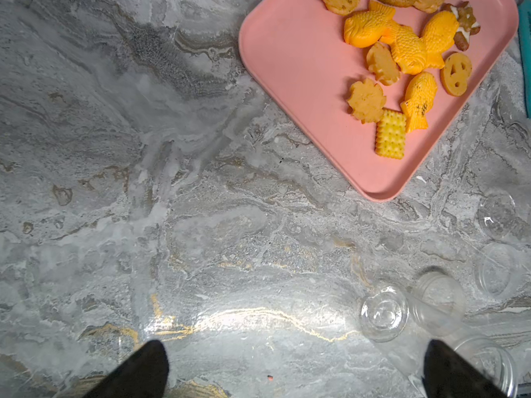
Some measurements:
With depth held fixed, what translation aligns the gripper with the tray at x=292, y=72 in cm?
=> 0.4 cm to the left and 8.0 cm up.
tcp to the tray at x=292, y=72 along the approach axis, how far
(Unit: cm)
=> 23.1 cm.
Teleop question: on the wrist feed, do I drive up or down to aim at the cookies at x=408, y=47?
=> Up.
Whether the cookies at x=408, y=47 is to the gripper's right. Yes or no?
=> Yes.
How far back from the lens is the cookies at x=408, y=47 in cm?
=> 28.2 cm.
